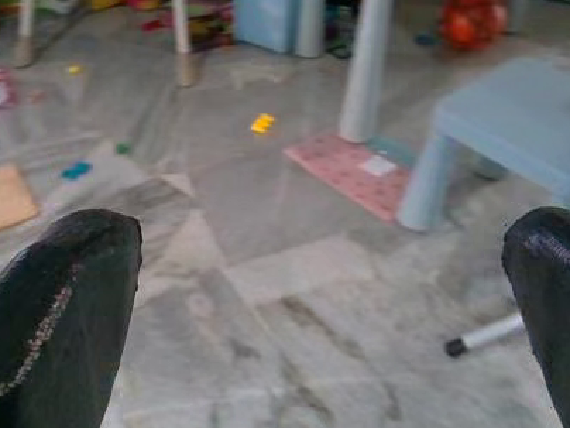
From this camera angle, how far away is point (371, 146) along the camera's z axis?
138.7 centimetres

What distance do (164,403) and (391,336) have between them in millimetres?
398

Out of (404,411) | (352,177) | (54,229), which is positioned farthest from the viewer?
(352,177)

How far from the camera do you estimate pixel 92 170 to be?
1320mm

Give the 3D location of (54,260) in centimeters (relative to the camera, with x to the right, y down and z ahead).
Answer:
(-3.0, 0.6, 7.3)

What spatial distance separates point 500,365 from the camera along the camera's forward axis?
38.14 inches

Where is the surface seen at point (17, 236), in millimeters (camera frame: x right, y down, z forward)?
(-549, 46, 1167)

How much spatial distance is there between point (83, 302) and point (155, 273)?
105.4cm

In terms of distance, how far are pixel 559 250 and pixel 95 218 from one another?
7.1cm

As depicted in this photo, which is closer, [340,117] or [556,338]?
[556,338]

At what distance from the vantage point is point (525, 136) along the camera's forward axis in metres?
0.949

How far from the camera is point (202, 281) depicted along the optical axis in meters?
1.088

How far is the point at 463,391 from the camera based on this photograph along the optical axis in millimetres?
935

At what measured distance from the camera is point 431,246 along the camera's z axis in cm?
115.9

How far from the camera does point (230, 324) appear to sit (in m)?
1.021

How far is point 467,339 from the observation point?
3.175 feet

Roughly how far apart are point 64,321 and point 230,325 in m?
0.970

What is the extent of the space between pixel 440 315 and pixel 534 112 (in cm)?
39.6

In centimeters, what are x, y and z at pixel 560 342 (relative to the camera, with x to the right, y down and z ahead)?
(4.2, 2.0, 8.8)

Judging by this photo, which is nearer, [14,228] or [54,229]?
[54,229]

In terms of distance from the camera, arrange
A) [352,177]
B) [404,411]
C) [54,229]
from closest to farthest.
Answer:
[54,229] < [404,411] < [352,177]

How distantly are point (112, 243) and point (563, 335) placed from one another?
0.228 feet
